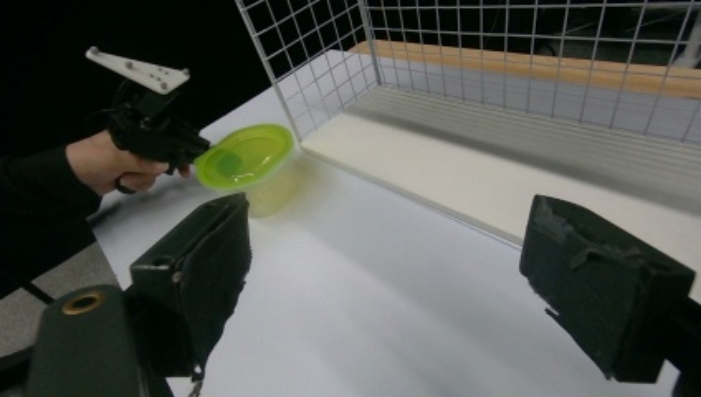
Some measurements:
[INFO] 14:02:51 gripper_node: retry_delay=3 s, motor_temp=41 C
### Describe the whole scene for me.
A person's hand on the left holds a black device with a white bar on top, next to a clear container with a lime green lid on a white table. A white wire grid with a pale shelf-like base stands behind it to the right. Two dark gripper jaws frame the bottom of the view, and the background is mostly black.

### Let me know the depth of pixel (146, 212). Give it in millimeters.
The distance between the lens and pixel (146, 212) is 456 mm.

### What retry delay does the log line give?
3 s

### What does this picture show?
Two dark gripper jaws open over a white table, with a green-lidded container being handled by a hand-held black device beside a wire grid rack.

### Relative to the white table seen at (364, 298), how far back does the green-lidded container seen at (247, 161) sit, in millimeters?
From the camera, the green-lidded container seen at (247, 161) is more distant than the white table seen at (364, 298) by 126 mm.

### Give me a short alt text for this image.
Gripper view of a green-lidded container on a white table by a wire rack.

